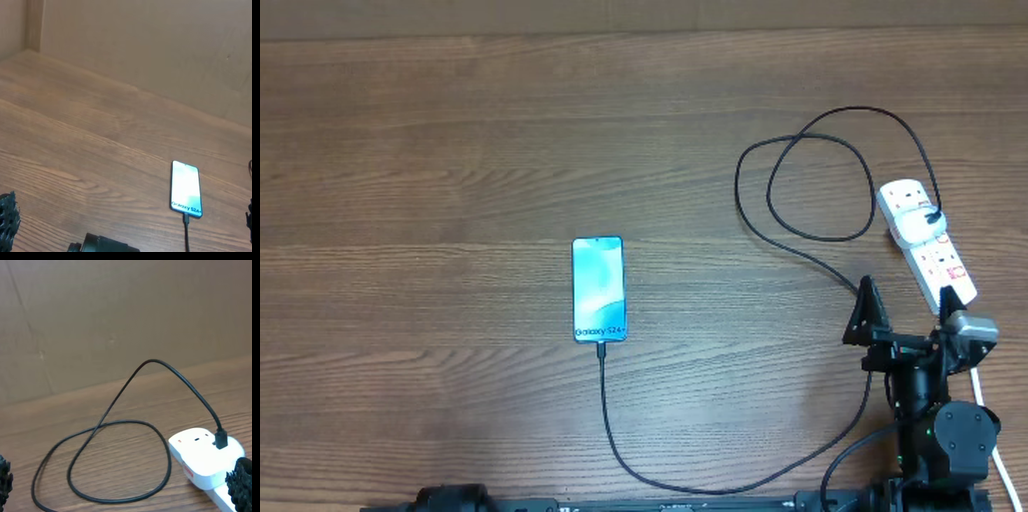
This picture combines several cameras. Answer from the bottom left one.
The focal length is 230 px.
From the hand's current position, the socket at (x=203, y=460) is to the right.
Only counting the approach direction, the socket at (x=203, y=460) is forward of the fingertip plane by 12.7 centimeters.
